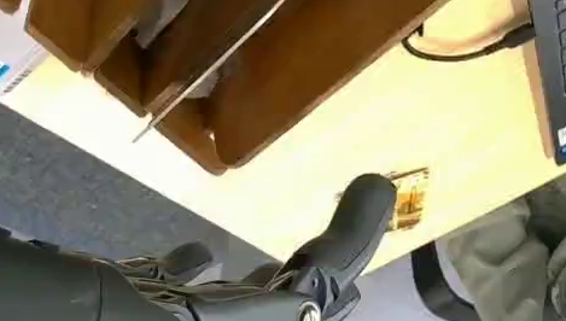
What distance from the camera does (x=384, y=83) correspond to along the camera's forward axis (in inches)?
14.33

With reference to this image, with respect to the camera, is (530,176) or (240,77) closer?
(240,77)

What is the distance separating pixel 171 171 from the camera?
38.4 centimetres

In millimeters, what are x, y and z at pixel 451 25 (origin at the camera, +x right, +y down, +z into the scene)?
(108, -86, 337)

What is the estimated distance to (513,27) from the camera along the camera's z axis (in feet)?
1.161

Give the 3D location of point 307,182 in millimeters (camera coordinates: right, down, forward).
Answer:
(19, 18, 435)

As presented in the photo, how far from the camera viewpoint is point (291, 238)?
19.61 inches

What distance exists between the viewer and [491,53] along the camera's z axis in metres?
0.365

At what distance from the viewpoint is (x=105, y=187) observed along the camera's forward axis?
5.156 feet

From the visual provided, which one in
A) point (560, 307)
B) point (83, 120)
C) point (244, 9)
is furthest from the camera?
point (560, 307)

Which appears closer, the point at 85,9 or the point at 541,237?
the point at 85,9

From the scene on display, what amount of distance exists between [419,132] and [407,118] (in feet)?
0.078

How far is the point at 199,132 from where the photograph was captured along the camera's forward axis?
0.635 feet

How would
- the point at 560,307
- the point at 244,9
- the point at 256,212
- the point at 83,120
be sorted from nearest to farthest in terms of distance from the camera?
the point at 244,9 → the point at 83,120 → the point at 256,212 → the point at 560,307

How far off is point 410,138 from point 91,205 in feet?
4.592

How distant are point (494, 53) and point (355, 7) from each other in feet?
0.771

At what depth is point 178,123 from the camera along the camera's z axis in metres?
0.187

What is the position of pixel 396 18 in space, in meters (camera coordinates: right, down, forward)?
(0.033, -0.042, 0.154)

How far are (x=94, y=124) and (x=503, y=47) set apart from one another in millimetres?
273

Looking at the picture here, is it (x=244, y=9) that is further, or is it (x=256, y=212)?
(x=256, y=212)

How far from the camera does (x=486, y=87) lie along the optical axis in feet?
1.298

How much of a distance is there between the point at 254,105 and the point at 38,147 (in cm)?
136.8

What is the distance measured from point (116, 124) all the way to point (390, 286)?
94.51 inches
